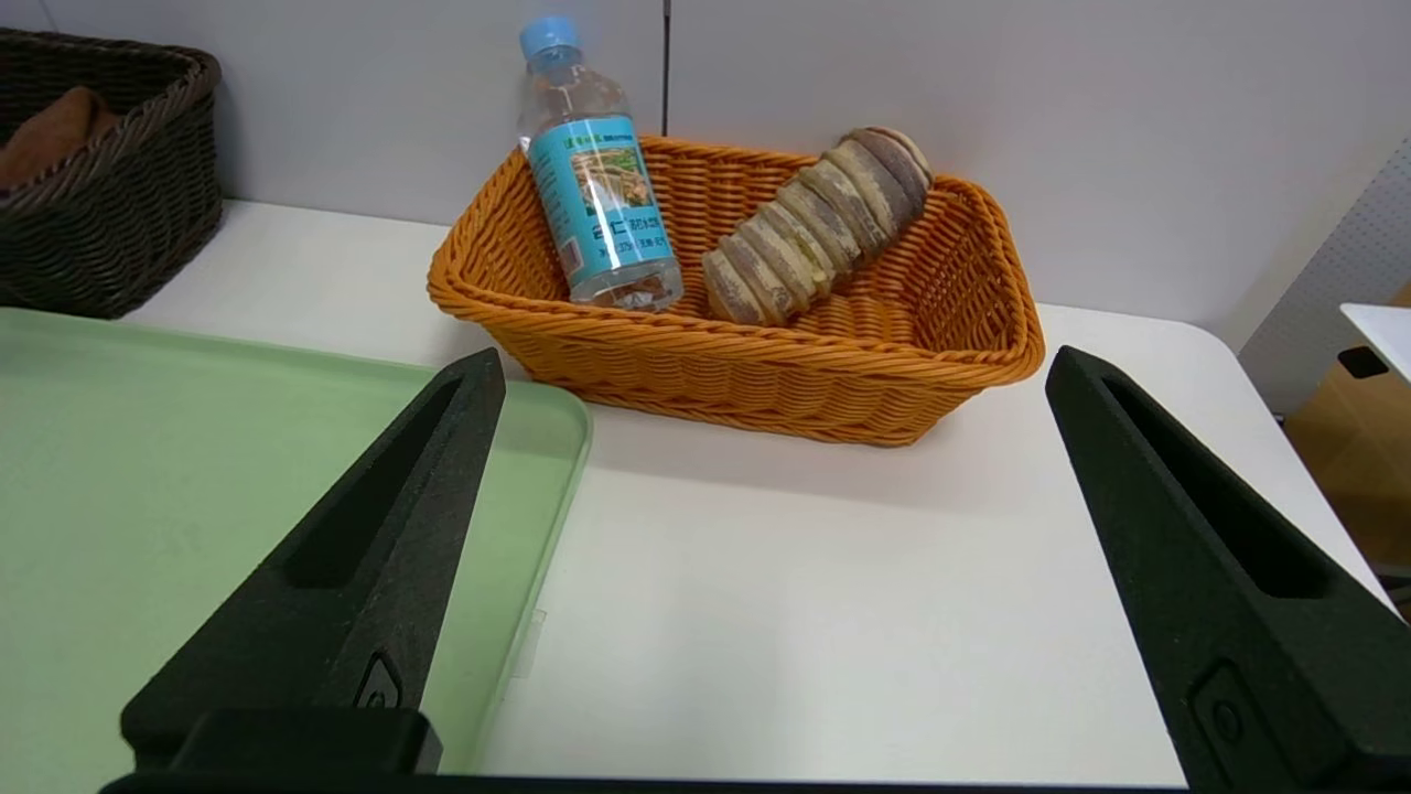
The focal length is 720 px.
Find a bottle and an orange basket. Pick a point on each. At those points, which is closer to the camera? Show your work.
Bottle: at (580, 147), depth ≈ 38.5 cm
Orange basket: at (762, 371), depth ≈ 34.2 cm
Depths: 34.2 < 38.5
Answer: orange basket
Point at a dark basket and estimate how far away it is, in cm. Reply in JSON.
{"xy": [110, 218], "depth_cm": 39.3}
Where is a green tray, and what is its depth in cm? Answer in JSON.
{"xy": [179, 437], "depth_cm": 36.5}
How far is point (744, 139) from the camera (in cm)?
45.4
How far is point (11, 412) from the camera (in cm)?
36.9
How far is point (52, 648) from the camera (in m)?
0.281
